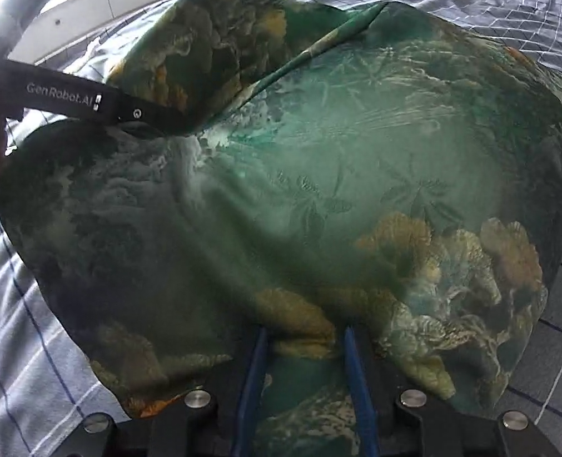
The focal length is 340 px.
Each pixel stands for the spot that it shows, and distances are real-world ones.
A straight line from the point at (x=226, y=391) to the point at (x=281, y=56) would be 0.187 m long.
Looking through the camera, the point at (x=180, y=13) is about 0.180 m away.
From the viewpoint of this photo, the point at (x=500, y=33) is 0.469 m away.
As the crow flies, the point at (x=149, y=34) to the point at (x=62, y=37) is 1.785 m.
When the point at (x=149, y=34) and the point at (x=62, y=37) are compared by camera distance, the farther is the point at (x=62, y=37).
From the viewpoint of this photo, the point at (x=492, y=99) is 0.139 m away.
